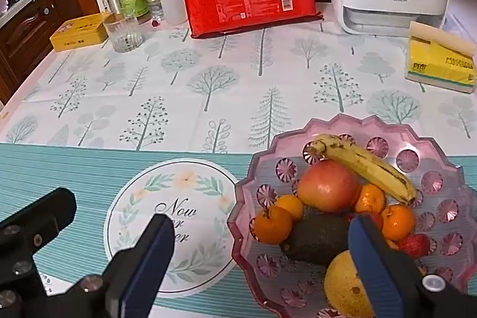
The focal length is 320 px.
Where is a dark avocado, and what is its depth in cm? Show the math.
Position in the image: (316, 238)
Opposite edges: (310, 263), (321, 213)
Size in the image = sqrt((321 - 310)^2 + (263 - 213)^2) = 51 px
Actual size: about 5.3 cm
Depth = focal length * actual size / size in the image = 320 * 5.3 / 51 = 33.3 cm
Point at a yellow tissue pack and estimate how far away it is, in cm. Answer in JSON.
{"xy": [432, 64], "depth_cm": 49.2}
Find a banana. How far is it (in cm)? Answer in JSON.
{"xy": [331, 146], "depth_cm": 34.9}
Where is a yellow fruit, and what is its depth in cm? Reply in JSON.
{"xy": [342, 285], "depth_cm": 24.7}
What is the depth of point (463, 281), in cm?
24.0
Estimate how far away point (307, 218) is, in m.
0.327
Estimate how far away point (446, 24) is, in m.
0.667
